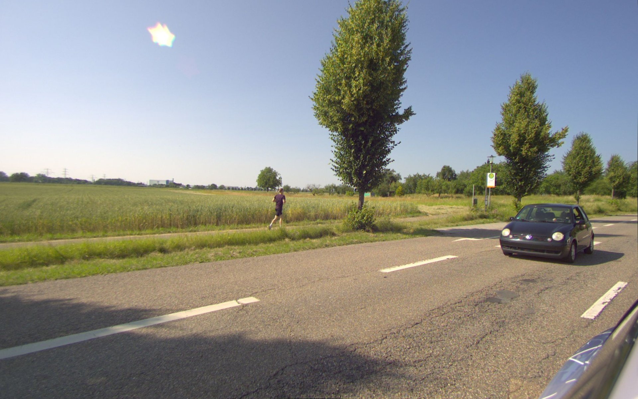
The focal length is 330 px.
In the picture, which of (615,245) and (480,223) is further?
(480,223)

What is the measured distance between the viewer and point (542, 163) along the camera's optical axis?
26355 millimetres

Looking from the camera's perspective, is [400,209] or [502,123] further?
[502,123]

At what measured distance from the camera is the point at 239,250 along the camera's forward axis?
908 centimetres

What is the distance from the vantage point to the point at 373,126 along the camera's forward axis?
13511 millimetres

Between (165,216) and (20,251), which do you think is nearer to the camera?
(20,251)

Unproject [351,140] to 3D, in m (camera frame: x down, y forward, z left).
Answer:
(-2.24, 13.94, -1.53)

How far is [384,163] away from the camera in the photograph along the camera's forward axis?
1518 centimetres

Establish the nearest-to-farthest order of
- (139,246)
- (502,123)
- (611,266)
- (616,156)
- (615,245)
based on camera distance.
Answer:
(611,266)
(139,246)
(615,245)
(502,123)
(616,156)

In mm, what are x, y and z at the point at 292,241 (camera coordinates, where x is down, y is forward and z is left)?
(1556, 11760, 774)

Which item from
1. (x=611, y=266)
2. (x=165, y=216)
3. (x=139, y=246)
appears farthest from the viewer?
(x=165, y=216)

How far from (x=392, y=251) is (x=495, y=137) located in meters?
22.7

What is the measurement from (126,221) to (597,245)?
17490mm

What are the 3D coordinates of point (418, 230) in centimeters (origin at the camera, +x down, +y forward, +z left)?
(159, 1584, -498)

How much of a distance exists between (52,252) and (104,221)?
5632 mm

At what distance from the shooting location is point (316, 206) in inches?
820

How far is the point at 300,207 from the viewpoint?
20050mm

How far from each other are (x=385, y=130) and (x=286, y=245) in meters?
7.11

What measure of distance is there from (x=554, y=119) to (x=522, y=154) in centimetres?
399

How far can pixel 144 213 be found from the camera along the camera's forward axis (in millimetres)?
14069

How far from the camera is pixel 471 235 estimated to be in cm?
1396

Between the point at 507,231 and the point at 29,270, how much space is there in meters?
11.5

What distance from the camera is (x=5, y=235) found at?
1128 cm
